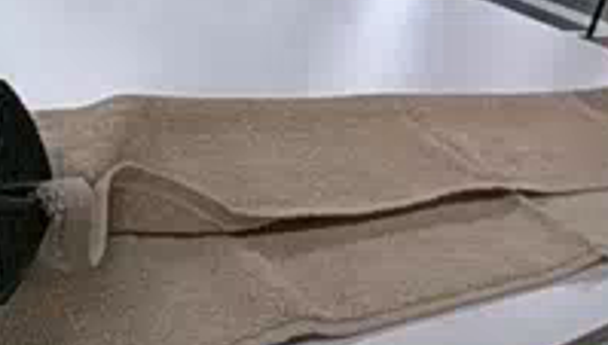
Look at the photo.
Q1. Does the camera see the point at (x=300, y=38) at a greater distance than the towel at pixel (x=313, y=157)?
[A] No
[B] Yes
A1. B

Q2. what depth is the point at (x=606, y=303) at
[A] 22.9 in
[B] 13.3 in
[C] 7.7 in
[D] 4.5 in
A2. B

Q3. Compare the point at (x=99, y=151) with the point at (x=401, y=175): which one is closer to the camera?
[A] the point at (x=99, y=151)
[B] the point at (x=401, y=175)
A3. A

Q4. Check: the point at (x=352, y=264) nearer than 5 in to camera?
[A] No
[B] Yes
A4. A

